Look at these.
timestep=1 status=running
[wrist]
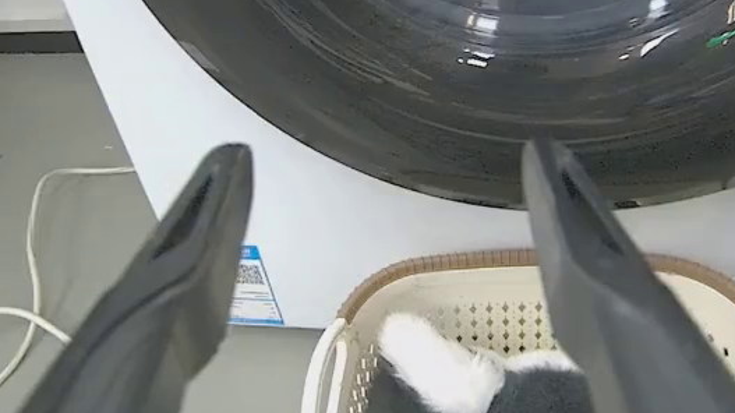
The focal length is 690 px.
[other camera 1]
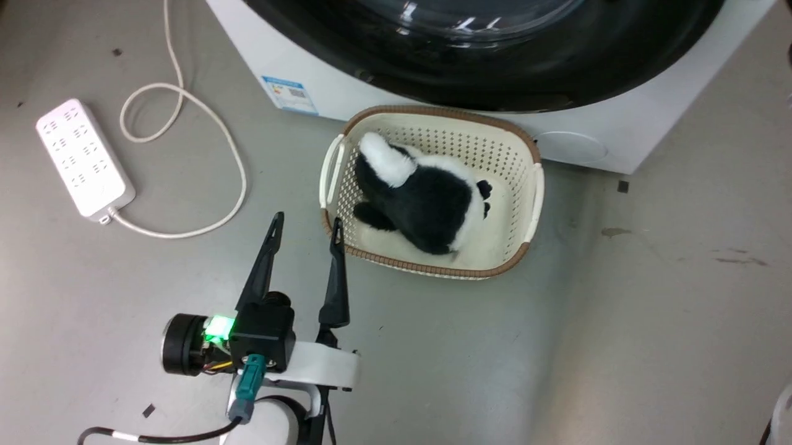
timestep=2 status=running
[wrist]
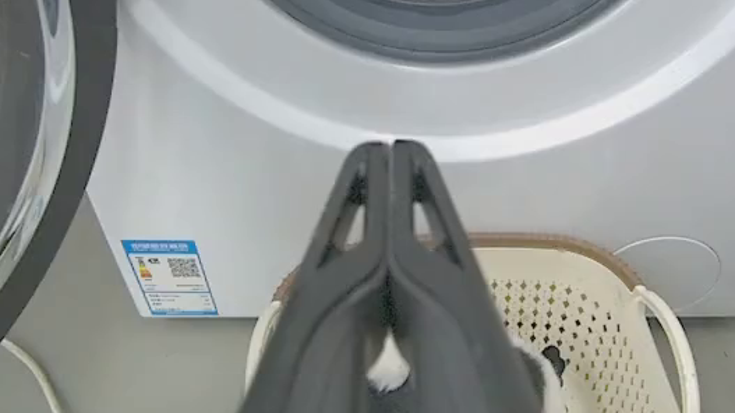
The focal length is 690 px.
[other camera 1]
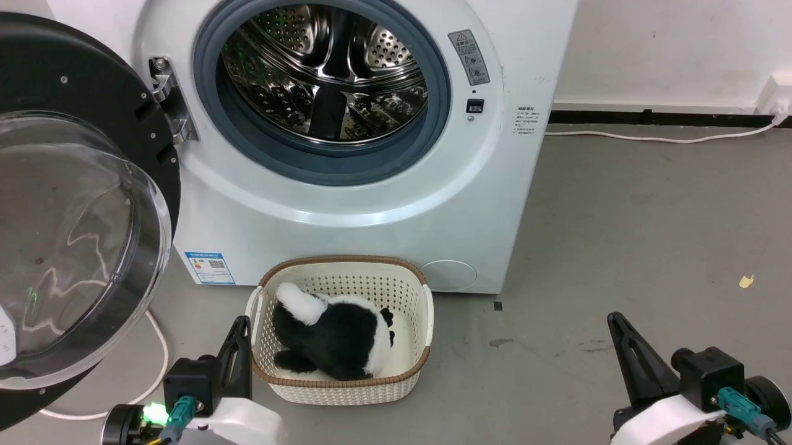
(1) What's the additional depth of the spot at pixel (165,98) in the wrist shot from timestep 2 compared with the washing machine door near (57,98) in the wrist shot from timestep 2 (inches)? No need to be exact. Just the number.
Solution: 8
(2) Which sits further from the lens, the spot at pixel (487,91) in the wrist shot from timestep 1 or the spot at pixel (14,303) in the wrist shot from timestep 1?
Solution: spot at pixel (14,303) in the wrist shot from timestep 1
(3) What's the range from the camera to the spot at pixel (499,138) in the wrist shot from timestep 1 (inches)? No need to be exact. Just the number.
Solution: 16
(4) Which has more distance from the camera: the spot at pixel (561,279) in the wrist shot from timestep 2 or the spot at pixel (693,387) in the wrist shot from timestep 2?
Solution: spot at pixel (561,279) in the wrist shot from timestep 2
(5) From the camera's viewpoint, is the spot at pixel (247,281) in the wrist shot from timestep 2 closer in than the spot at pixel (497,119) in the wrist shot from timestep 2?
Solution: nope
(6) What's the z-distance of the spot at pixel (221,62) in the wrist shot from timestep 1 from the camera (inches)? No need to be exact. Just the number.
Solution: 16
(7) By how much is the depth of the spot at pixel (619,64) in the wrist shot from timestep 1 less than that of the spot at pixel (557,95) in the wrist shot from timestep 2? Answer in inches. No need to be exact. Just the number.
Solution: 5
